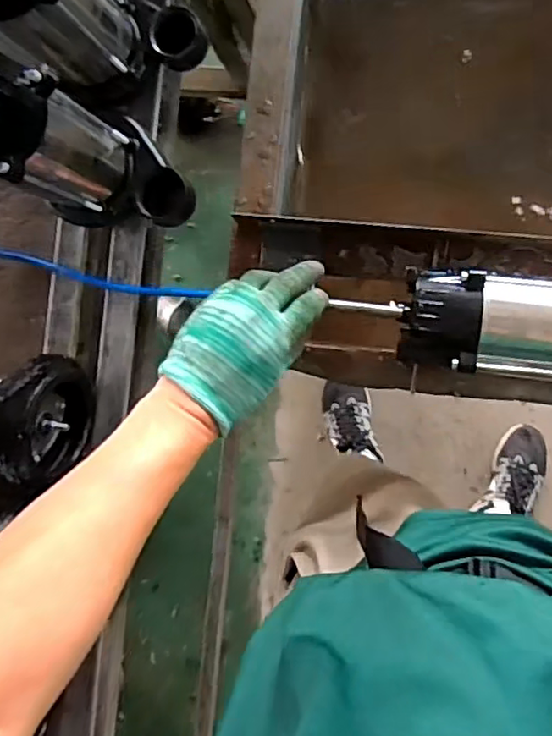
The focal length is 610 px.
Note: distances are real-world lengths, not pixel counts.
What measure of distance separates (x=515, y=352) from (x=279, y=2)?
1.428ft

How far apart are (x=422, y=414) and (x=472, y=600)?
3.311 feet

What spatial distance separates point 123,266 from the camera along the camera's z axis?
0.652 metres

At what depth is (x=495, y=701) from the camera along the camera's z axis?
1.021 ft

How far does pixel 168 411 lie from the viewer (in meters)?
0.487

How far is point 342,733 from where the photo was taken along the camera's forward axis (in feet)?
0.989

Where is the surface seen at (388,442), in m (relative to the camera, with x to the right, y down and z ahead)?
(0.251, 0.156, 1.359)

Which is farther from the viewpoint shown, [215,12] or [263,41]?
[215,12]

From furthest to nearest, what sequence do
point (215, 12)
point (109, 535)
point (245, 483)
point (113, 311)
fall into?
point (245, 483) > point (215, 12) > point (113, 311) > point (109, 535)

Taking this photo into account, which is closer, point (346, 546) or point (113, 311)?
point (346, 546)

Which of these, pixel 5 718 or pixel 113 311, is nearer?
pixel 5 718

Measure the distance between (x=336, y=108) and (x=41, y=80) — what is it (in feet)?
1.217

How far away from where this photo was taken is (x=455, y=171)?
2.311 feet

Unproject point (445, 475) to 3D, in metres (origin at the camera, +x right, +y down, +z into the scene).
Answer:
(0.375, 0.228, 1.349)

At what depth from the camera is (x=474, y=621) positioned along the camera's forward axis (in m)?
0.360

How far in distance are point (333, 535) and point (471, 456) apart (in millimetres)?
833

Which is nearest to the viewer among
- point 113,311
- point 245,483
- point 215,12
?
point 113,311

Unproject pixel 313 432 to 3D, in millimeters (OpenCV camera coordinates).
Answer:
(91, 138, 1409)

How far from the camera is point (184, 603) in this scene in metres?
1.504

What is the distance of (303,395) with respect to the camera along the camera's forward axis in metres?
1.391

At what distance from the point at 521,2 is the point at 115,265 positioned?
570mm

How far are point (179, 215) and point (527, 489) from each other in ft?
3.165

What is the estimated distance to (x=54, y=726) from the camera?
678 millimetres
